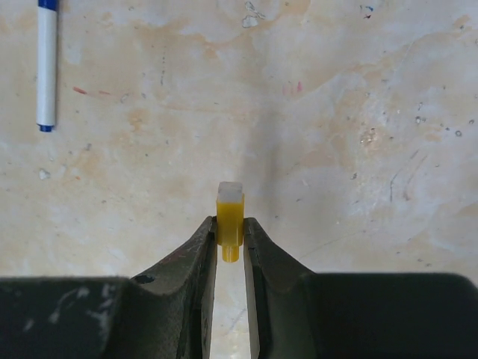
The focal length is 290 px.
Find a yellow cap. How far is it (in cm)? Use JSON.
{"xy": [229, 202], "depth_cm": 13.9}
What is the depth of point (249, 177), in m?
0.17
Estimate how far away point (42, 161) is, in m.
0.20
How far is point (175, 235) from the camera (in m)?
0.20
